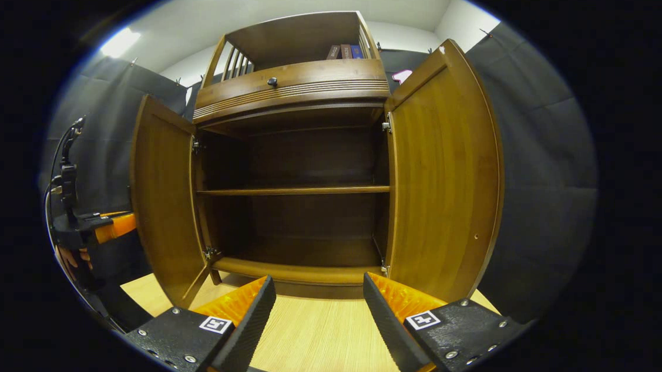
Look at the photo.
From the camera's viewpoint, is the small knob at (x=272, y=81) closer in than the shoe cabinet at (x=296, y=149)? yes
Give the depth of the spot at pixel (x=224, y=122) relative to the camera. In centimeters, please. Looks like 44.1 centimeters.
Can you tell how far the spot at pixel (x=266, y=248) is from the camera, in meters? Looks like 0.659 meters.
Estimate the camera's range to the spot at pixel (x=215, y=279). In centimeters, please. Roughly 47.1 centimeters.
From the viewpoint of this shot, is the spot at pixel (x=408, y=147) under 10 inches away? no
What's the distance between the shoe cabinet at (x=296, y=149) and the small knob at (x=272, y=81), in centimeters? Just about 39.8 centimeters.
